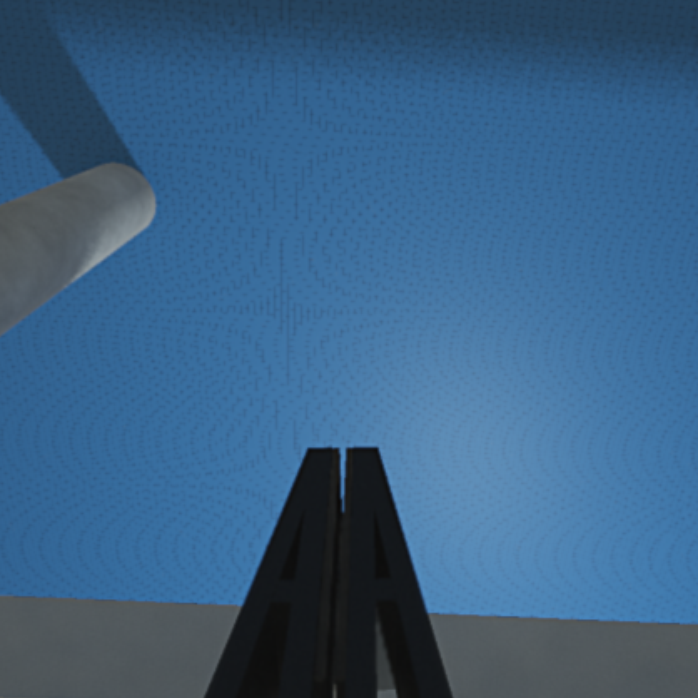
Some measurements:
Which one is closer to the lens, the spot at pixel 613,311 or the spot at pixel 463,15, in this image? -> spot at pixel 463,15
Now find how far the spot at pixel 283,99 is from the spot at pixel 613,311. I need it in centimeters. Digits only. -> 50.9
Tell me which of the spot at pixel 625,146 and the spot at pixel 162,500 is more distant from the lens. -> spot at pixel 162,500
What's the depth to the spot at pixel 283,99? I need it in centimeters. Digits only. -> 69.9
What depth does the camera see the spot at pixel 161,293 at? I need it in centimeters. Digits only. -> 81.3
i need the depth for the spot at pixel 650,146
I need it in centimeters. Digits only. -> 70.6
